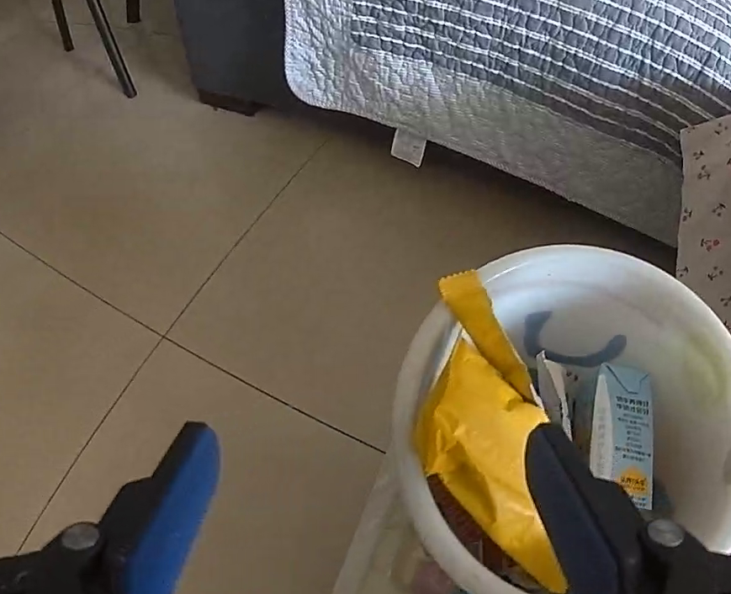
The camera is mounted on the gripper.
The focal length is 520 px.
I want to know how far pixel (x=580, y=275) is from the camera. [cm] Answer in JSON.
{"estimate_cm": 24.4}

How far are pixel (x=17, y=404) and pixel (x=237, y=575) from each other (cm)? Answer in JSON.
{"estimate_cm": 32.2}

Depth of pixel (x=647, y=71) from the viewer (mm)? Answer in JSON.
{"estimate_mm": 391}

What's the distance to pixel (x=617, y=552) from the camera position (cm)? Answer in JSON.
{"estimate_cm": 6.5}

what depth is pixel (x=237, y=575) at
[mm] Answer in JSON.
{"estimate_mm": 409}

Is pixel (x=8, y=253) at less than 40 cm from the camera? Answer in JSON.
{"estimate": false}

